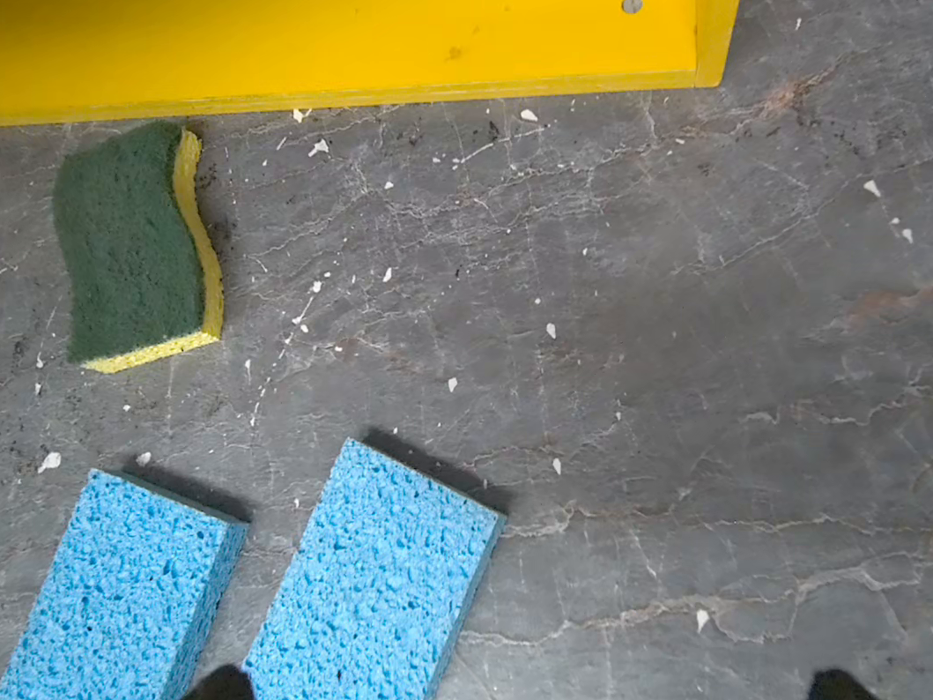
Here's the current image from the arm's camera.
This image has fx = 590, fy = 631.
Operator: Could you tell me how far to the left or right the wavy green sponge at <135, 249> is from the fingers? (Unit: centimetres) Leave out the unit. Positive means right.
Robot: -20
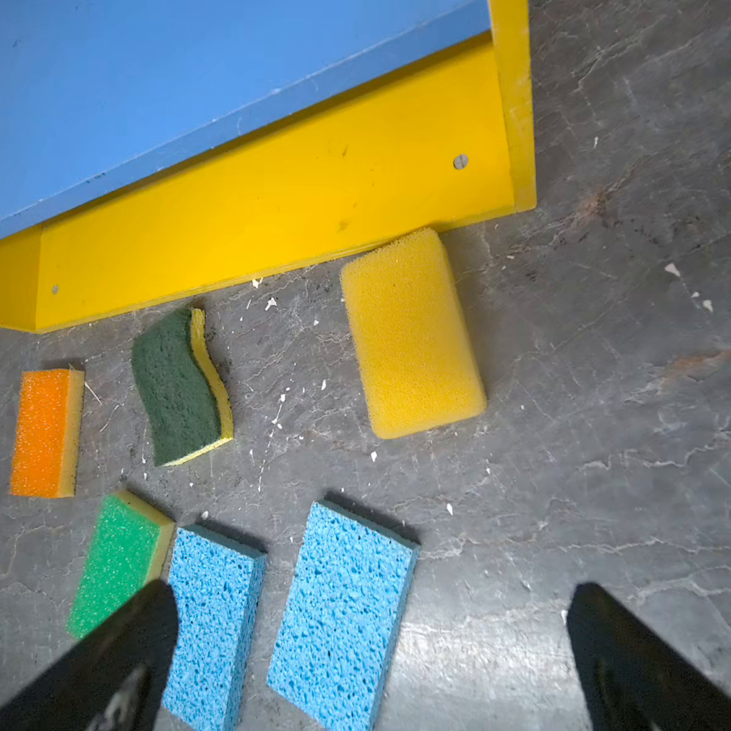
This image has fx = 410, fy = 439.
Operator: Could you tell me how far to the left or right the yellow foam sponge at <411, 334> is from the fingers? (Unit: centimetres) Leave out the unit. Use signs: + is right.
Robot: +2
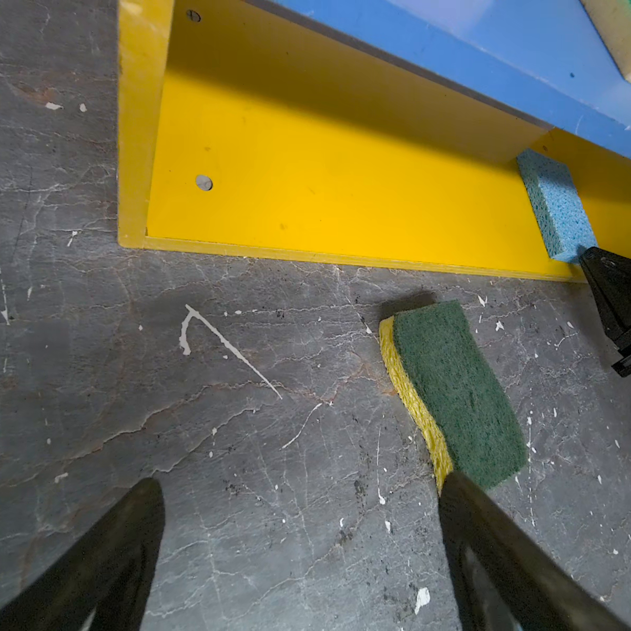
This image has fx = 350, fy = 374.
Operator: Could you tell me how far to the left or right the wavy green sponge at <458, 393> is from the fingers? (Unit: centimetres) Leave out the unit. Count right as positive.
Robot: +10
